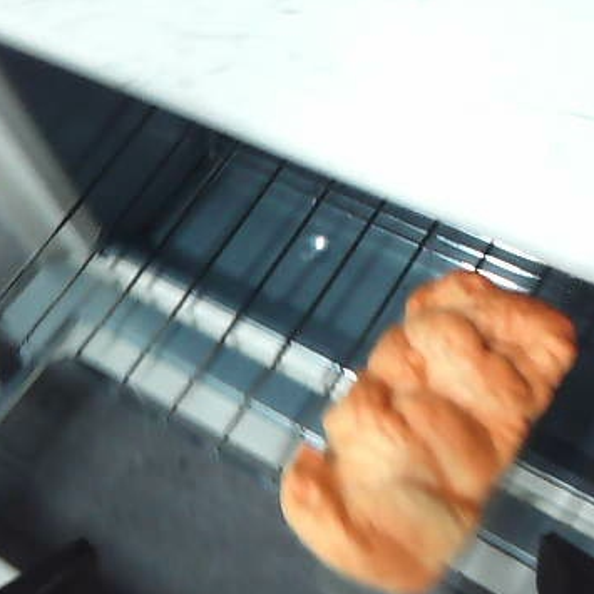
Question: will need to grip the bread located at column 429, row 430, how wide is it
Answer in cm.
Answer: about 5.0 cm

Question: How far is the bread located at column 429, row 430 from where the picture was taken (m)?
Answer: about 0.213 m

